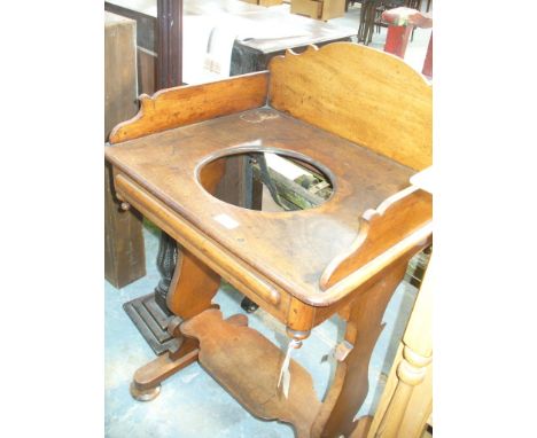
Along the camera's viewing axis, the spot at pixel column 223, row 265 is 5.0 ft out.
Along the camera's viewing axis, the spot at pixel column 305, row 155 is 5.9 ft out.
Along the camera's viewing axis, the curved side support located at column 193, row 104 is 6.1 ft out.
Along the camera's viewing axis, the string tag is 5.2 ft out.
